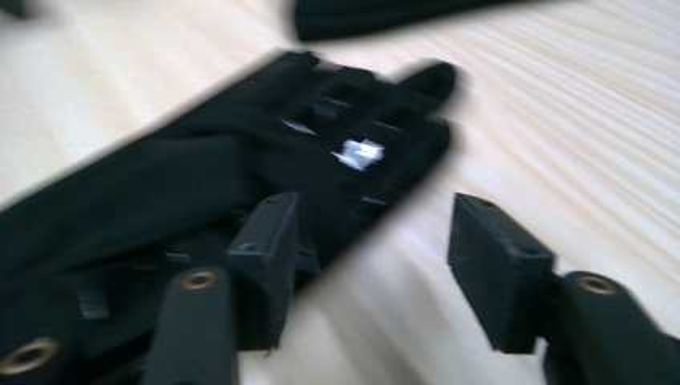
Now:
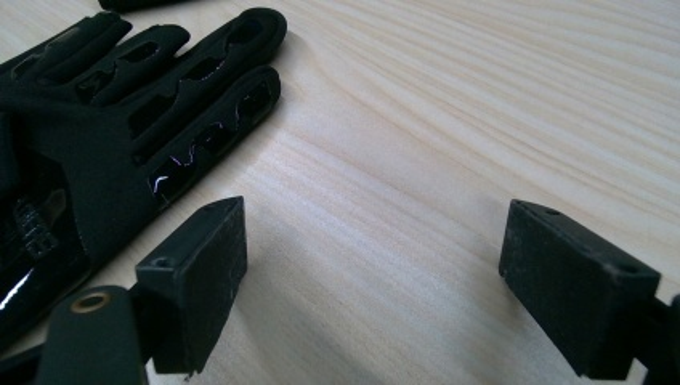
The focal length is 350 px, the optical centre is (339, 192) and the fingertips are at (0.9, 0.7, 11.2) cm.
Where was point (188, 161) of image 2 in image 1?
[378, 200]
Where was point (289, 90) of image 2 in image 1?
[460, 142]
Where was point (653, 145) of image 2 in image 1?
out of view
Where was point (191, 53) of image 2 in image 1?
[381, 98]
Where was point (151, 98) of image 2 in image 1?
[348, 135]
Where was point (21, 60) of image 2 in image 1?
[241, 88]
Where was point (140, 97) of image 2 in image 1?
[339, 132]
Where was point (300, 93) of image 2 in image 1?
[469, 147]
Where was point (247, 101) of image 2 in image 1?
[428, 150]
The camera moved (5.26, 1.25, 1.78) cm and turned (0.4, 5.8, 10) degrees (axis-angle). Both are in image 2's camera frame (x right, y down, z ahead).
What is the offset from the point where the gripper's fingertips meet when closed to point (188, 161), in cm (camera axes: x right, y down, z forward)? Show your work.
In image 1: (378, 200)
Lens distortion: small
With the camera's turn undone = (378, 200) rotated by (-0.4, -5.8, -10) degrees = (344, 199)
Parallax in x = 344 − 188 = 156 px
Pixels from centre = 344 − 339 = 5 px
Depth = (focal length × move right − pixels from centre × move ahead) ÷ parallax = (350 × 5.26 − 5 × 1.78) ÷ 156 = (1841 − 8.9) ÷ 156 = 1832.1 ÷ 156 = 11.7 cm
Right of the camera = (x − centre x) × depth ÷ focal length = (188 − 339) × 11.7 ÷ 350 = -5.0 cm
Down from the camera = (y − centre y) × depth ÷ focal length = (161 − 192) × 11.7 ÷ 350 = -1.0 cm
From the fingertips = (right, down, depth) − fingertips = (-5.0, -1.0, 11.7) − (0.9, 0.7, 11.2) = (-5.9, -1.7, 0.5) cm
Would the fingertips close on that exact spot? no
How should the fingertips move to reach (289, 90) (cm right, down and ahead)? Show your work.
In image 1: (460, 142)
Lens distortion: small
With the camera's turn undone = (460, 142) rotated by (-0.4, -5.8, -10) degrees = (412, 129)
Parallax in x = 412 − 289 = 123 px
Pixels from centre = 412 − 339 = 73 px
Depth = (focal length × move right − pixels from centre × move ahead) ÷ parallax = (350 × 5.26 − 73 × 1.78) ÷ 123 = (1841 − 129.94) ÷ 123 = 1711.06 ÷ 123 = 13.9 cm
Right of the camera = (x − centre x) × depth ÷ focal length = (289 − 339) × 13.9 ÷ 350 = -2.0 cm
Down from the camera = (y − centre y) × depth ÷ focal length = (90 − 192) × 13.9 ÷ 350 = -4.1 cm
From the fingertips = (right, down, depth) − fingertips = (-2.0, -4.1, 13.9) − (0.9, 0.7, 11.2) = (-2.9, -4.8, 2.7) cm
Would the fingertips close on that exact spot? no
